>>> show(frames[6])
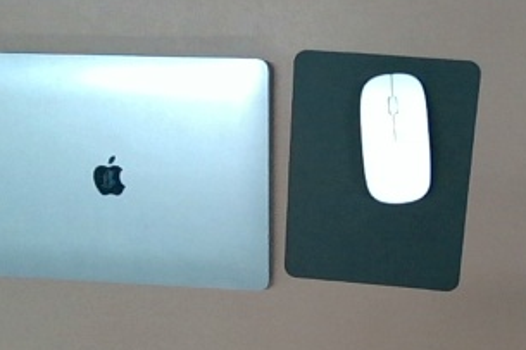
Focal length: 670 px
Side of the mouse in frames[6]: right.
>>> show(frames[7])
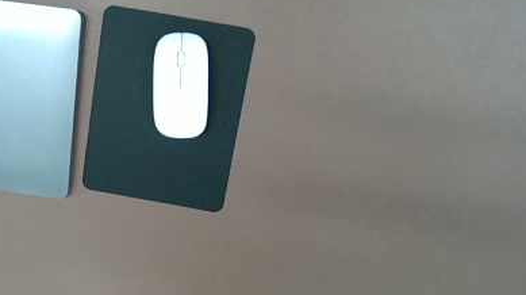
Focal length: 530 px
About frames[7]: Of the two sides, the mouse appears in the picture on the left.
